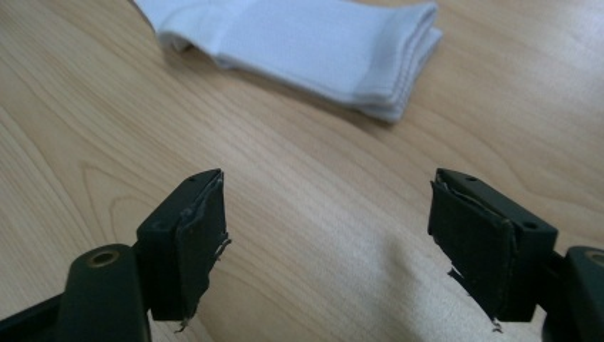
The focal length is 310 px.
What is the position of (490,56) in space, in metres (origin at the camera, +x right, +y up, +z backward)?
(0.108, 0.065, -0.175)

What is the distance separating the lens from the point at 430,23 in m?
0.16

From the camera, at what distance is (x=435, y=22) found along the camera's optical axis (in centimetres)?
19.0

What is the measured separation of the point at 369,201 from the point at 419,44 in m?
0.09

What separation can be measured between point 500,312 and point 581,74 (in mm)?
165

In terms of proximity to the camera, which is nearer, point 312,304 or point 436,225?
point 436,225

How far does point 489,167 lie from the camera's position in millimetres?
144

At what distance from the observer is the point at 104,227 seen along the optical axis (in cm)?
14.2

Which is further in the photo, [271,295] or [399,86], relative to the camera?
[399,86]

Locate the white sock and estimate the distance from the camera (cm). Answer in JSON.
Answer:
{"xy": [306, 43], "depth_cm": 17.6}

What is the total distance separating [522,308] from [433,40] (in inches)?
5.72

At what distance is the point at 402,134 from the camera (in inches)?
6.11

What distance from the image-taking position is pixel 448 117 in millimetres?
158

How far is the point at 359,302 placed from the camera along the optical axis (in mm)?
122

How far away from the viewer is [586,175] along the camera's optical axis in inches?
5.52

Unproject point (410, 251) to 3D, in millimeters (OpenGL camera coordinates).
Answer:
(46, -34, -130)

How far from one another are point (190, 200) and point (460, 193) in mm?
72

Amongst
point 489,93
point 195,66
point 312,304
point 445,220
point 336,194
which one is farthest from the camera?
point 195,66
